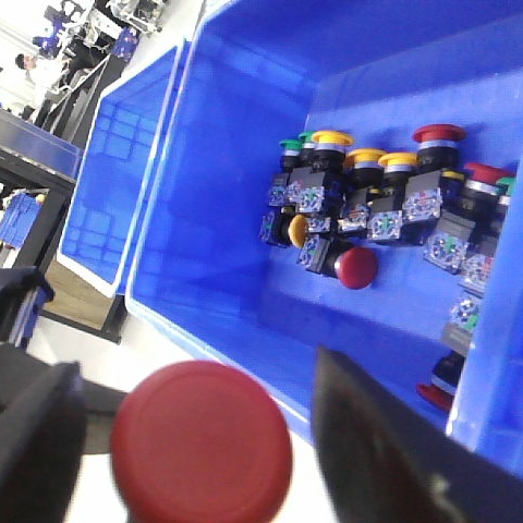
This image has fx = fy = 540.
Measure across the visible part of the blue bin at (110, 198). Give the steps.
Actual size ≈ 31.9 cm
Edges: (88, 281), (145, 69)
Size in pixels = √((145 − 88)² + (281 − 69)²) = 220 px
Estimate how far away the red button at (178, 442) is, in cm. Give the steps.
Actual size ≈ 3.6 cm
Edges: (111, 442), (290, 442)
Size in pixels = 290 − 111 = 179 px
Distance from the camera = focal length × actual size ÷ size in pixels = 540 × 3.6 ÷ 179 = 10.9 cm
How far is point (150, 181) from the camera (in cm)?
61.4
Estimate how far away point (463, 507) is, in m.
0.062
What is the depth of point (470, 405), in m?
0.196
